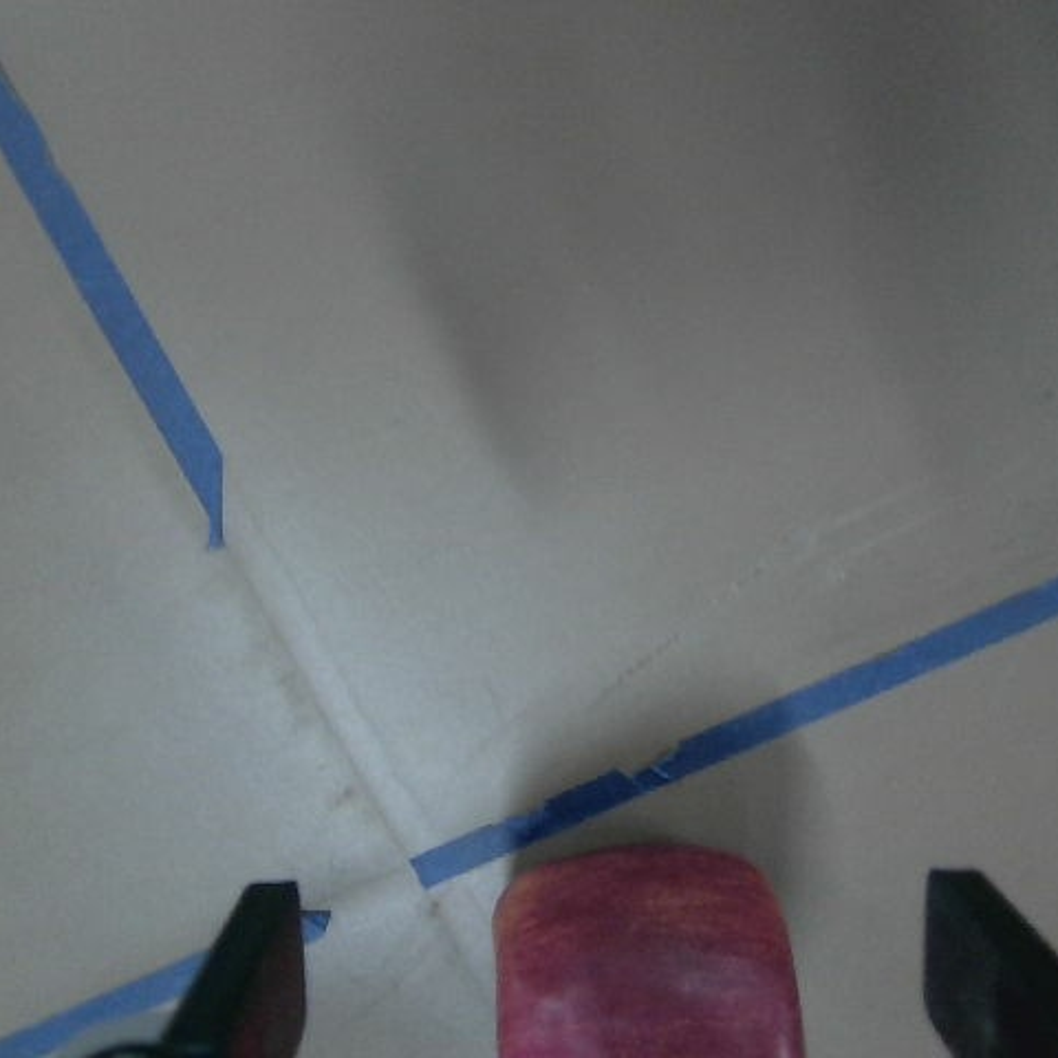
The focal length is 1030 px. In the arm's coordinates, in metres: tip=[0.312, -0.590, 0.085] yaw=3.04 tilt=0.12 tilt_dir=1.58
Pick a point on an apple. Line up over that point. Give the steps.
Apple: at (638, 948)
Spot straight below the gripper: (575, 684)
Error right in the picture ≈ 0.010 m
Error up in the picture ≈ -0.041 m
Picture right, in the arm's axes = (cos(yaw), sin(yaw)) = (cos(3.04), sin(3.04)) = (-0.995, 0.101)
Picture up, in the arm's axes = (-sin(yaw), cos(yaw)) = (-0.101, -0.995)
Move = error right × picture right + error up × picture up = 0.010 × (-0.995, 0.101) + (-0.041) × (-0.101, -0.995) = (-0.006, 0.042) m
Target = tip + move = (0.312, -0.590) + (-0.006, 0.042) = (0.306, -0.548) m
Distance to move = √((-0.006)² + 0.042²) = 0.042 m
Lined up before the move (within 0.02 m)? 0.042 ≥ 0.02, so no
